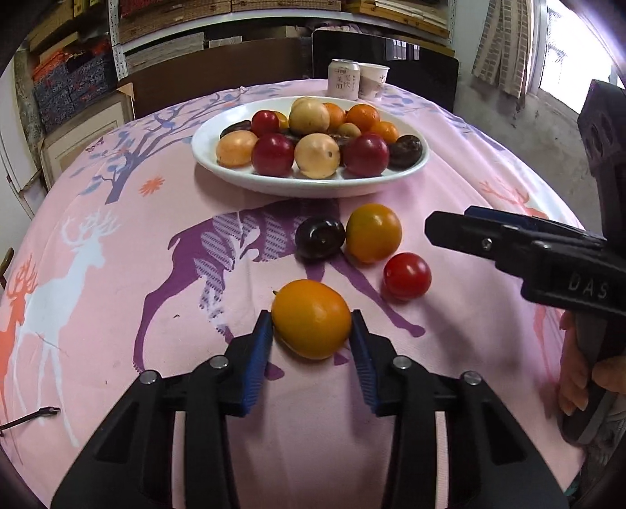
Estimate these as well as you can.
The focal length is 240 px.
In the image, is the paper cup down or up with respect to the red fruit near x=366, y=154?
up
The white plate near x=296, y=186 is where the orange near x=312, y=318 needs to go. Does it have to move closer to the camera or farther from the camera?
farther
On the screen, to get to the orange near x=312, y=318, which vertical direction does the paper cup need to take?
down
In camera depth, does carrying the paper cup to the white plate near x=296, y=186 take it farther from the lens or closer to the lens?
closer
